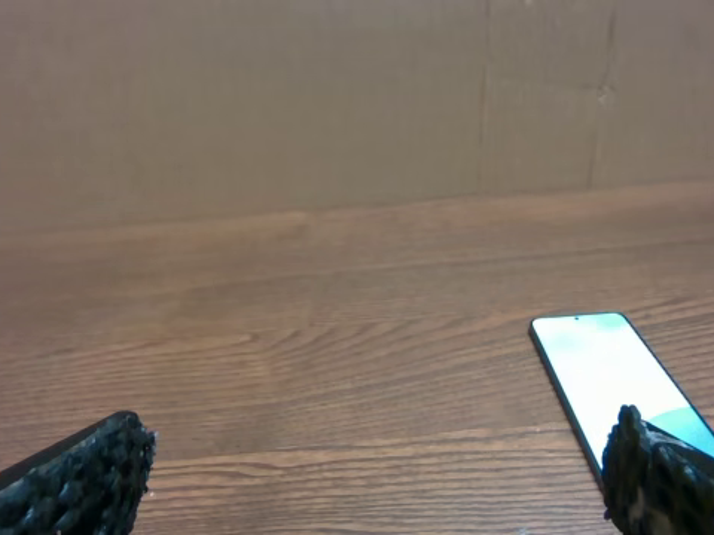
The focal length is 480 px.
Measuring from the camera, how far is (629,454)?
0.086 m

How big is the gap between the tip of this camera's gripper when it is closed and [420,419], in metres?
0.227

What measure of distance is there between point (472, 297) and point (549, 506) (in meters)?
0.198

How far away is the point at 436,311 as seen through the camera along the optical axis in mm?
410

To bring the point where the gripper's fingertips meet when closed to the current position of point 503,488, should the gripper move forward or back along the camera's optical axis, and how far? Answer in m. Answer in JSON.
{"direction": "forward", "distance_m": 0.166}

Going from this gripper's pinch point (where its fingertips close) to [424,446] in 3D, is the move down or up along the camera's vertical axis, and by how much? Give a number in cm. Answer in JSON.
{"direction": "down", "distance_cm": 7.5}

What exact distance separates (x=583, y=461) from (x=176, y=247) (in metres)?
0.464

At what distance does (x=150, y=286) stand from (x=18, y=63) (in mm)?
297

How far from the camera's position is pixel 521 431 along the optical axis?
0.293 m

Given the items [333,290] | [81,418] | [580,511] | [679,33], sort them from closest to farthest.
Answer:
[580,511], [81,418], [333,290], [679,33]

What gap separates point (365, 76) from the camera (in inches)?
21.70

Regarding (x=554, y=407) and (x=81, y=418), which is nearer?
(x=554, y=407)

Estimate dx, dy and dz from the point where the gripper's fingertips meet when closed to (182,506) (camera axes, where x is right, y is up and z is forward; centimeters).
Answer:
(-10.2, -10.0, 17.9)

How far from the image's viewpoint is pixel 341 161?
597mm

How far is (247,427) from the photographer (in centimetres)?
31.9

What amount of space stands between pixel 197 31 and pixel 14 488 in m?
0.557

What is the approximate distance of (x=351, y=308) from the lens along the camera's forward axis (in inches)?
16.67

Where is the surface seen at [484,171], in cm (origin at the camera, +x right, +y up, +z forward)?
(16.1, 12.1, 60.4)

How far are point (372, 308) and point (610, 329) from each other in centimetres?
19.0

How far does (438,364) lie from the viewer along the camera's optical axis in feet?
1.156

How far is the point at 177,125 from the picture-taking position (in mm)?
576

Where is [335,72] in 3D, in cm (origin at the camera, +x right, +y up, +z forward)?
(-2.4, 22.1, 54.9)

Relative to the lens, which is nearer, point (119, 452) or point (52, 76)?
point (119, 452)

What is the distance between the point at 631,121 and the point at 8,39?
0.712 m

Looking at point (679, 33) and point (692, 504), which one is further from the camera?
point (679, 33)

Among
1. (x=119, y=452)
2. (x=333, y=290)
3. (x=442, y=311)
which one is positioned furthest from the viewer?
(x=333, y=290)

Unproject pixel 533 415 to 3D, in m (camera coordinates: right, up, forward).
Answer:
(0.113, -0.095, 0.303)
